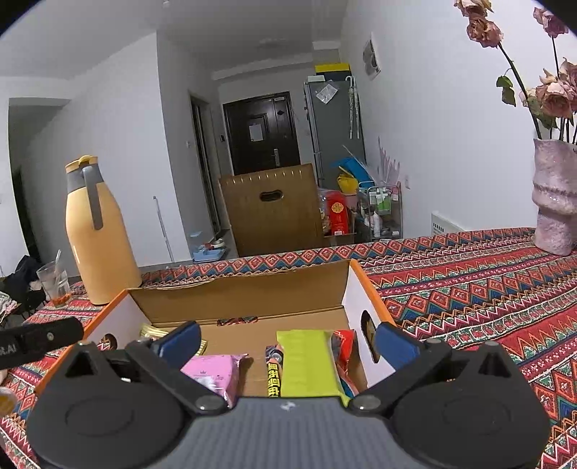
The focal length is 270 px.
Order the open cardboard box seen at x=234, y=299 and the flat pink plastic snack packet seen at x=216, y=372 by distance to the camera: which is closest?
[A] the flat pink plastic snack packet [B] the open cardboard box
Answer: A
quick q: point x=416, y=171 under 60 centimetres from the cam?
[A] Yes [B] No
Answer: B
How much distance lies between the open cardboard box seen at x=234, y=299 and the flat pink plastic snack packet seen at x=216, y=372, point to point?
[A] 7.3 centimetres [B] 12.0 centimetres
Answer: B
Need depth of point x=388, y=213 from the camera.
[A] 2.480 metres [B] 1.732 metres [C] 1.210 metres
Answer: B
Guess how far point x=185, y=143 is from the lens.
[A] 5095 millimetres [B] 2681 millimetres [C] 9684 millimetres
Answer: B
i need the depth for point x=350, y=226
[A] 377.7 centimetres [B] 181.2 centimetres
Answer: B
